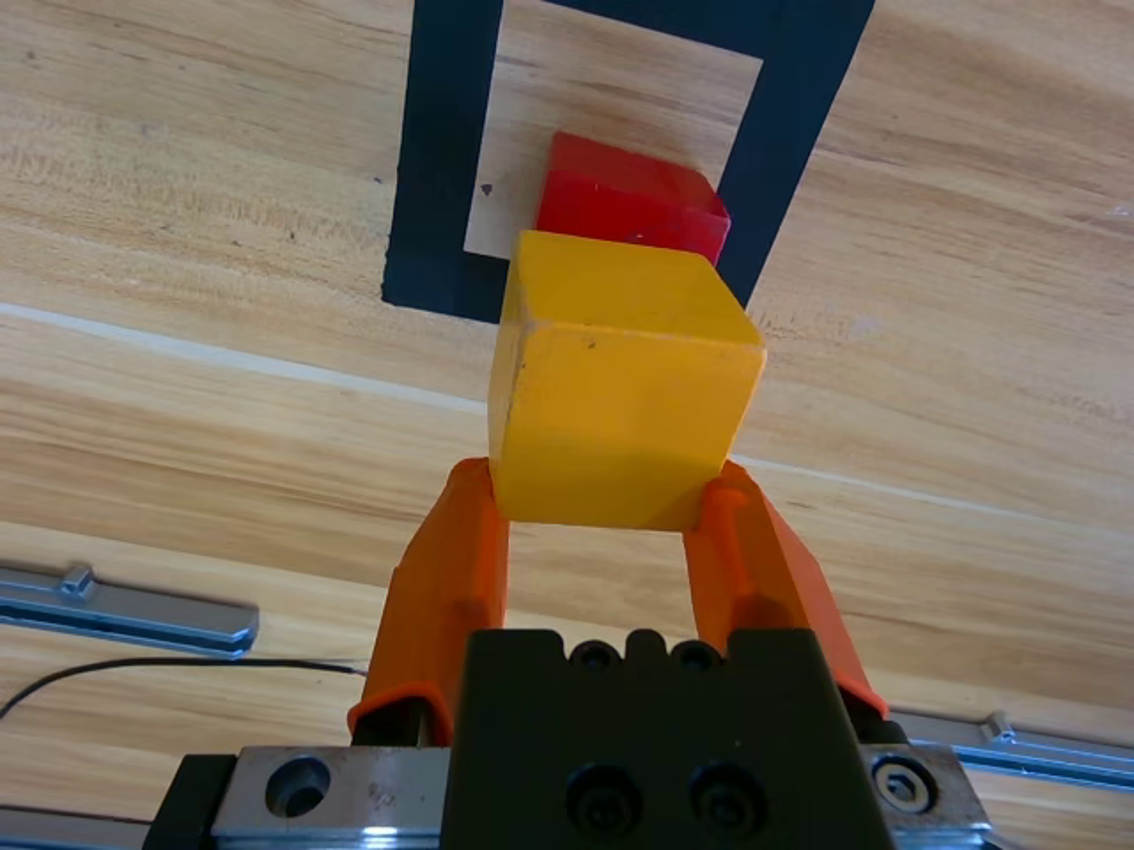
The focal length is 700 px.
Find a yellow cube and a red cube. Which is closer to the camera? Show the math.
Yellow cube: pixel (628, 363), depth ≈ 10.5 cm
Red cube: pixel (608, 193), depth ≈ 14.2 cm
Compare the depths: 10.5 < 14.2
Closer: yellow cube
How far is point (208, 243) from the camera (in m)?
0.19
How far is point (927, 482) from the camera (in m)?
0.24
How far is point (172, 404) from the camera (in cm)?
22.0
